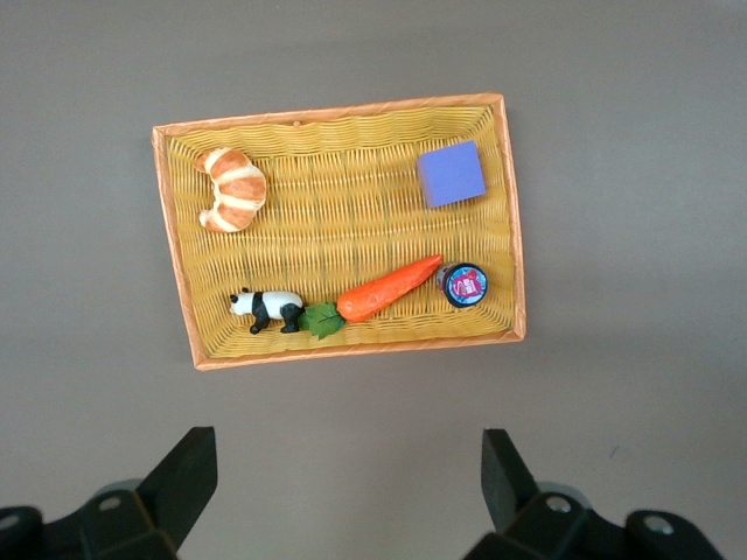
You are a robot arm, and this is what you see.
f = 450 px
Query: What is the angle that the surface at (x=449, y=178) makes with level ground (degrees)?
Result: approximately 2°
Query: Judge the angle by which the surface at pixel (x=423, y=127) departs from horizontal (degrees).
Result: approximately 64°
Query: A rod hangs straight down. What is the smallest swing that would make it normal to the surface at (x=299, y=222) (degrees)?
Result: approximately 1°
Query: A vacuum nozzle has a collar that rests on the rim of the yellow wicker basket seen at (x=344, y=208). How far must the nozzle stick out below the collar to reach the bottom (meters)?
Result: approximately 0.062 m
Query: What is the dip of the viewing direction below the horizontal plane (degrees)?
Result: approximately 84°
